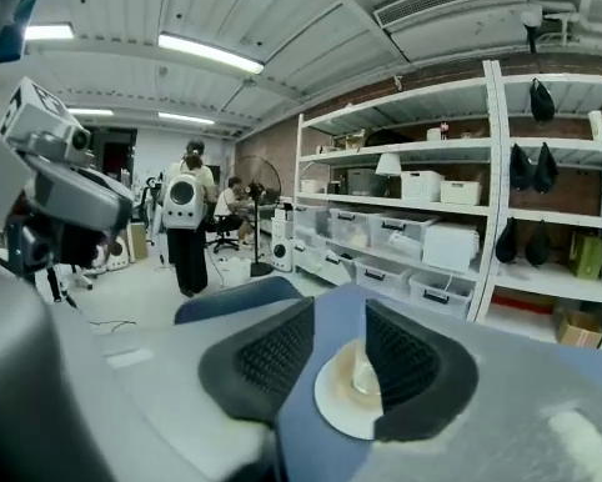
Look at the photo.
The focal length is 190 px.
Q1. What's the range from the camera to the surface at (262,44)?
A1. About 158.1 centimeters from the camera.

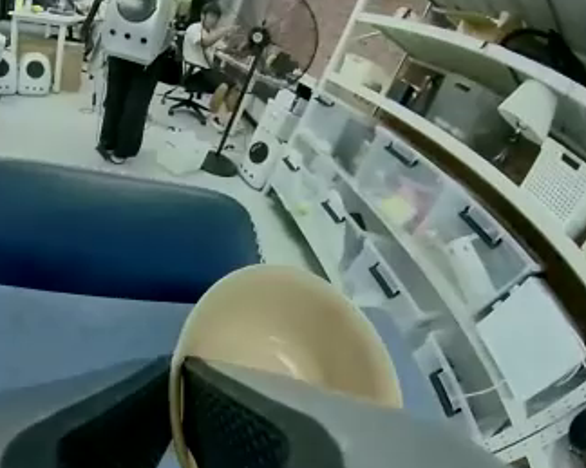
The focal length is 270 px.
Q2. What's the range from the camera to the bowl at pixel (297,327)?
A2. About 15.4 centimeters from the camera.

